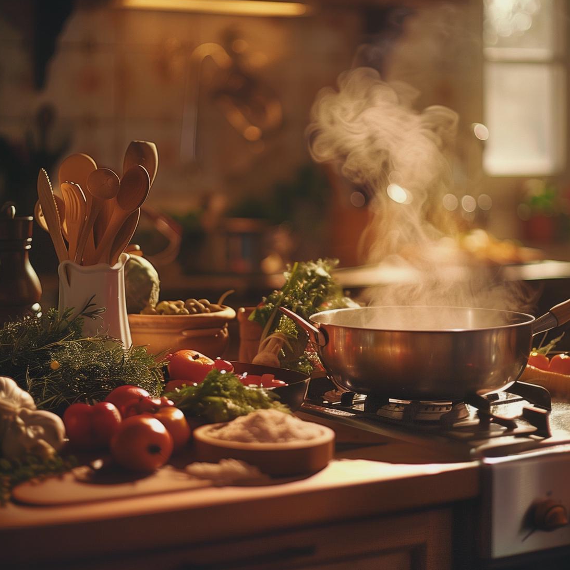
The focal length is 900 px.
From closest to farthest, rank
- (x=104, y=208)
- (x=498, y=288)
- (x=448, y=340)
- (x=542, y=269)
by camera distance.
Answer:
1. (x=448, y=340)
2. (x=104, y=208)
3. (x=498, y=288)
4. (x=542, y=269)

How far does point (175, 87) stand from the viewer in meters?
3.95

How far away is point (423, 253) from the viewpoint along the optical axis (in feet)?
12.1

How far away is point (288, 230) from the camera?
3997mm

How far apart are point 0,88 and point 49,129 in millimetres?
250

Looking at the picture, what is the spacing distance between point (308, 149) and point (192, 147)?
0.56 metres

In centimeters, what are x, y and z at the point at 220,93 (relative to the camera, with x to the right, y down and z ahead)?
(-29, -85, 400)

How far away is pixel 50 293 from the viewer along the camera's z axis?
1.51 m

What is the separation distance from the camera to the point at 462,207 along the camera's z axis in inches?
168

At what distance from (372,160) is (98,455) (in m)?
1.33

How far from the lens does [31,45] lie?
3.72 meters

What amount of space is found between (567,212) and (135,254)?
349cm

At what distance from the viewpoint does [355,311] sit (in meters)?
1.36

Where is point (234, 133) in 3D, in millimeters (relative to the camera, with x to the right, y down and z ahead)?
(-228, -682, 4050)

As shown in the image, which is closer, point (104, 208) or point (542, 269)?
point (104, 208)

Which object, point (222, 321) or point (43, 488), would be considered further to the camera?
point (222, 321)

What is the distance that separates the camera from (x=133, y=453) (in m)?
0.95

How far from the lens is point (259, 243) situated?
3672 mm

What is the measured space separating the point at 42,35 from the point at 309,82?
1215 millimetres

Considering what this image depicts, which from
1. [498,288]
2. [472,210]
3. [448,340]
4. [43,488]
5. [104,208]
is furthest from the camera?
[472,210]

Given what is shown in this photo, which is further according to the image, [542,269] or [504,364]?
[542,269]

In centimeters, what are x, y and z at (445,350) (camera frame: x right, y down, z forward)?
(20, 8, 110)

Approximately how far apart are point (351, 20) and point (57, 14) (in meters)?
1.36
